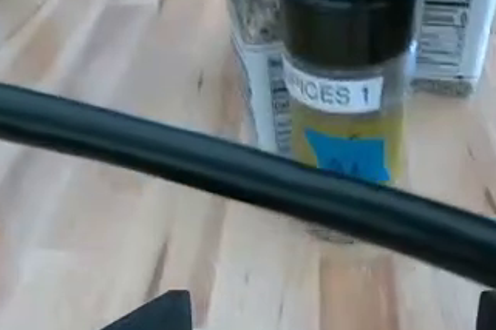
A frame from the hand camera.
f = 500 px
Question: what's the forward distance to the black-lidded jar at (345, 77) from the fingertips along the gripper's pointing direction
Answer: About 6.8 cm.

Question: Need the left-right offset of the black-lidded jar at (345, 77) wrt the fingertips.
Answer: Right: 0.8 cm.

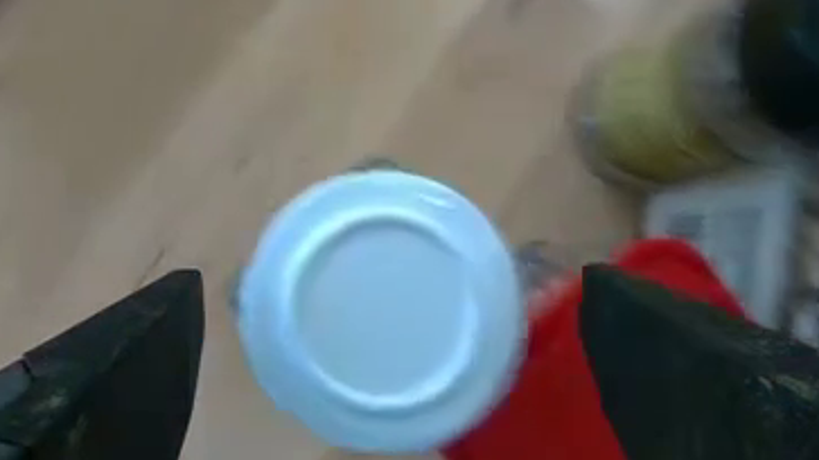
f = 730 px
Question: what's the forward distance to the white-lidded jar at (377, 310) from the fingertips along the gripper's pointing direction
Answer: About 0.7 cm.

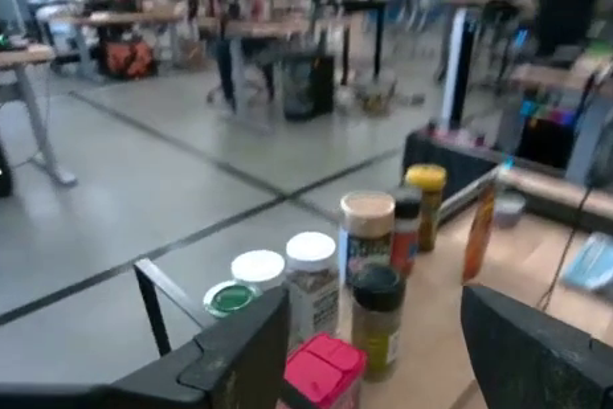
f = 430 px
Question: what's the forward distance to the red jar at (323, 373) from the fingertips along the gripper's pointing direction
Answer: About 15.4 cm.

